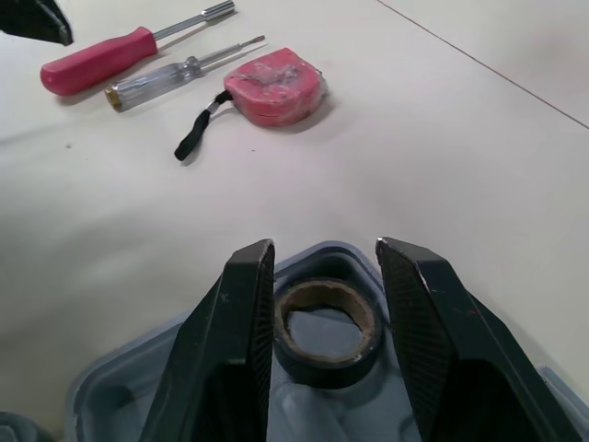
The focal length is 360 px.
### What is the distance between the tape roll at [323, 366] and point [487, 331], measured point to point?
8 cm

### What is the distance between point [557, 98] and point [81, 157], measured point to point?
31 cm

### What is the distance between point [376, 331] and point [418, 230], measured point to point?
6 cm

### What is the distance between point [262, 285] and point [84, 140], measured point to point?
22 cm

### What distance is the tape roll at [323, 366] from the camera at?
13 cm

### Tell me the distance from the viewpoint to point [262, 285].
7 cm

